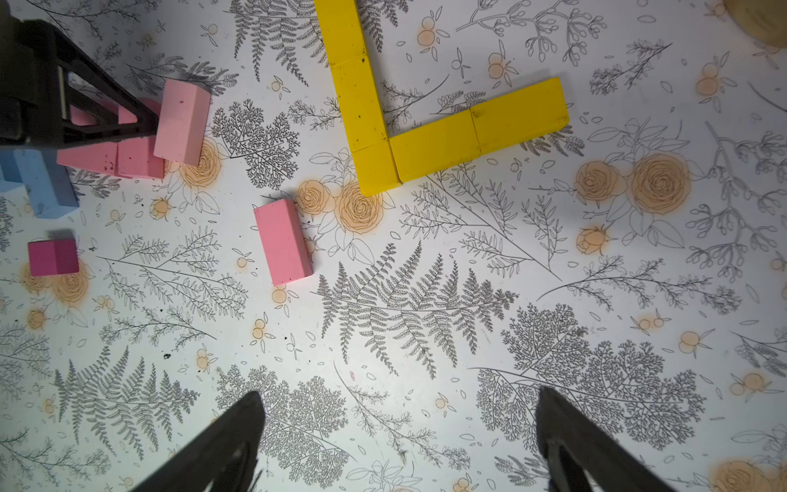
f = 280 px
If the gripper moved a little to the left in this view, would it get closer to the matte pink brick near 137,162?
Yes
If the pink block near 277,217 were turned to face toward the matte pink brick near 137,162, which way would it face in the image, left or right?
Left
